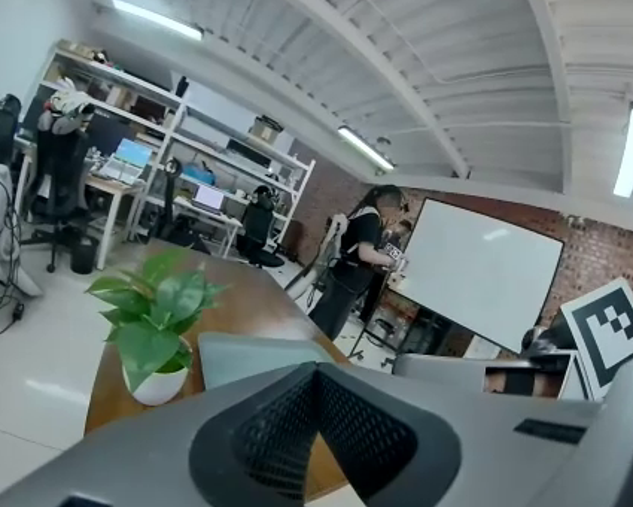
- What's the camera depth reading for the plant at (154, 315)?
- approx. 25 cm
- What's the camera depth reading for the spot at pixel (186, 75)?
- approx. 250 cm
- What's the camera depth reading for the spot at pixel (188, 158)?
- approx. 277 cm
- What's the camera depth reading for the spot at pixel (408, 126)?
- approx. 279 cm
